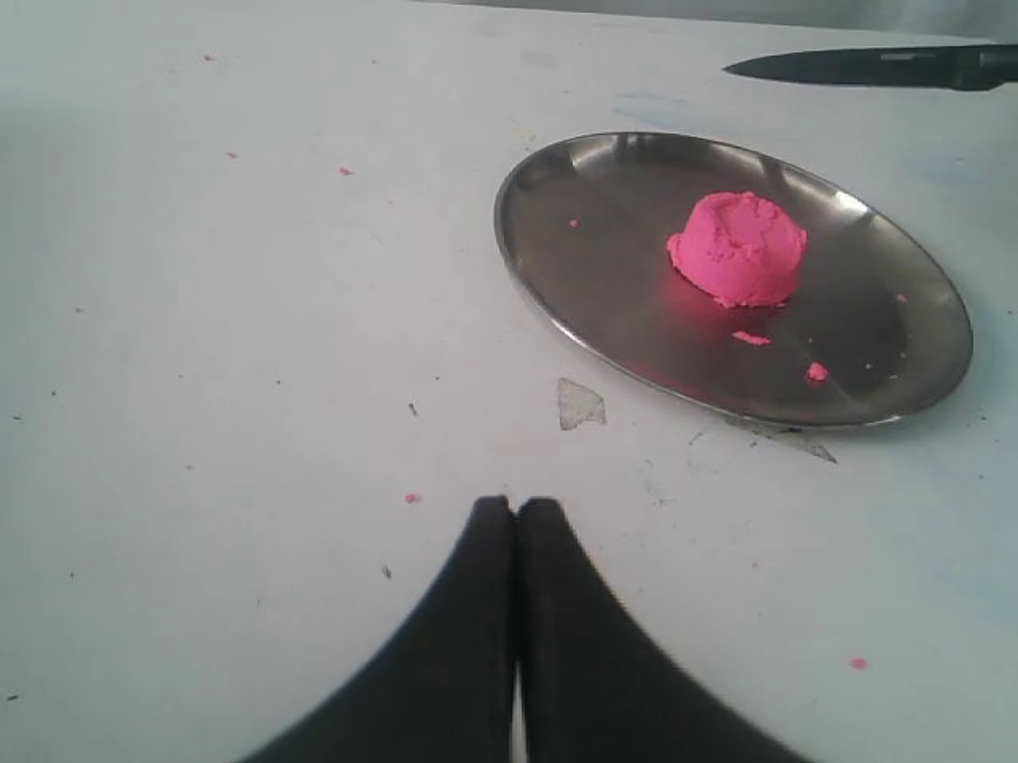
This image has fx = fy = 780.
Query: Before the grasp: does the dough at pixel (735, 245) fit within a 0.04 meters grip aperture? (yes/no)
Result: no
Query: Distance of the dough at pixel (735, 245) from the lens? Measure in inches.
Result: 16.1 inches
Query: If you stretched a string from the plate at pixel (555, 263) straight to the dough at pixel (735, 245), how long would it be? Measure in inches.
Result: 3.7 inches
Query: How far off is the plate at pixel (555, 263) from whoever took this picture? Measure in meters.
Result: 0.413 meters
